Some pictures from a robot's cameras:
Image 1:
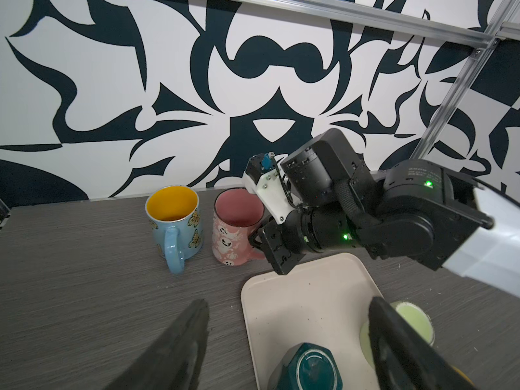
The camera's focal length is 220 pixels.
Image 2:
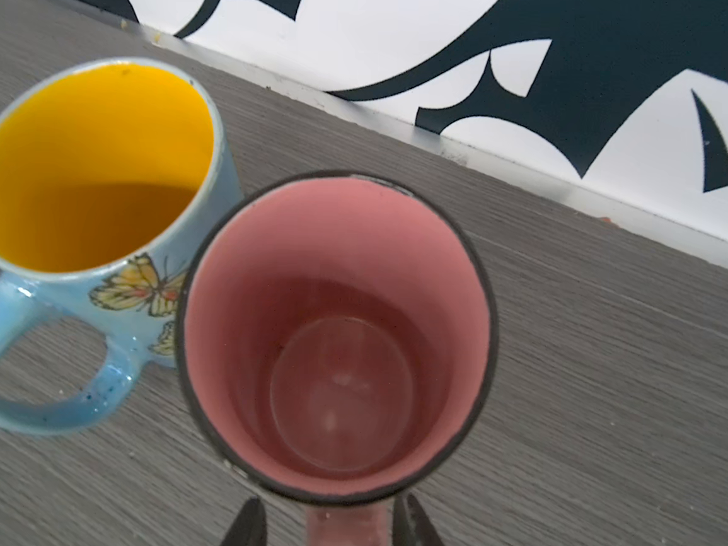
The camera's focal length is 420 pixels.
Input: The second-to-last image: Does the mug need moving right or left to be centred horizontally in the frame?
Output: Right.
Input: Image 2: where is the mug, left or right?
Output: Left.
